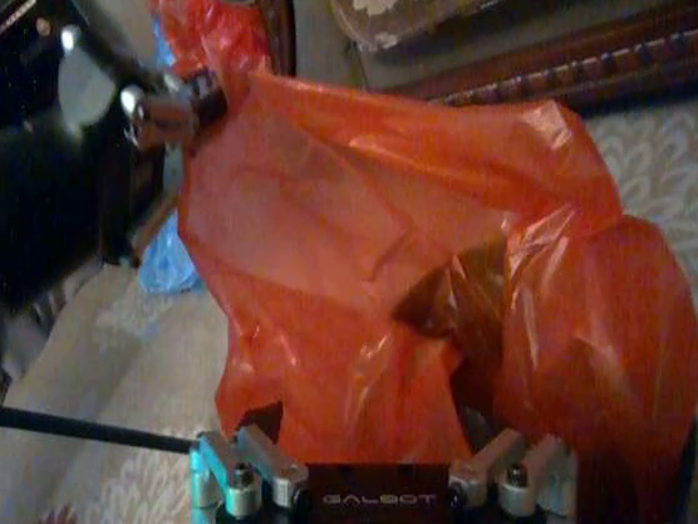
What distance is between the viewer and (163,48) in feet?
4.193

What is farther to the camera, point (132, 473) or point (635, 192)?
point (132, 473)

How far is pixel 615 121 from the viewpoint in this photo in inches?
28.41

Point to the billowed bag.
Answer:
(414, 263)

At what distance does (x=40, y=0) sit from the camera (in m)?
1.660

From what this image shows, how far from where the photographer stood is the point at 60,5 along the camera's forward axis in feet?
5.752

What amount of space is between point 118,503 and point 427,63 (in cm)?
85.2

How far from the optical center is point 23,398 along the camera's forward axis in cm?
122.4

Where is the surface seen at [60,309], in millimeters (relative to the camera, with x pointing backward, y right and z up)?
(-1473, -1058, -132)

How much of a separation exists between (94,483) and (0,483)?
40.6cm

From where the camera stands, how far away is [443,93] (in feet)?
2.477

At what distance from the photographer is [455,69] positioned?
73.4 centimetres

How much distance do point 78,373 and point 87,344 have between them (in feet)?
0.307

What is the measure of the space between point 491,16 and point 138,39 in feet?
6.436

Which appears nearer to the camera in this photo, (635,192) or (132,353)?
(635,192)

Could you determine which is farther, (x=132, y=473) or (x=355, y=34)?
(x=132, y=473)

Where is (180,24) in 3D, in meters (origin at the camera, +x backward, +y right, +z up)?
(-1.224, -0.503, 0.529)

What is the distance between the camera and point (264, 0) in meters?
0.787
